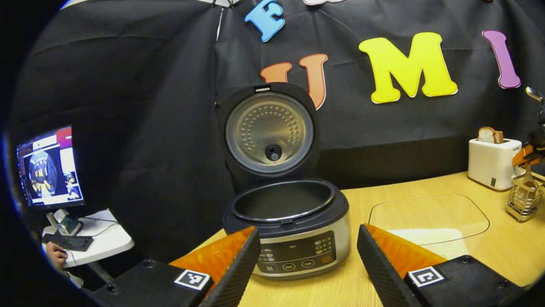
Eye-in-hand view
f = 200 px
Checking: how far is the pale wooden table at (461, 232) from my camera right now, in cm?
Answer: 22.4 centimetres
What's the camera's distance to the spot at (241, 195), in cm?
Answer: 39.7 centimetres
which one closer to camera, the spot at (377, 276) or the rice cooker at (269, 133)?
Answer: the spot at (377, 276)
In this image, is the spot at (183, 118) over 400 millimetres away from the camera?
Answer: yes
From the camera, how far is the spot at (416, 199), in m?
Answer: 0.449 metres
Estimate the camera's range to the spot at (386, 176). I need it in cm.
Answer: 65.0 centimetres
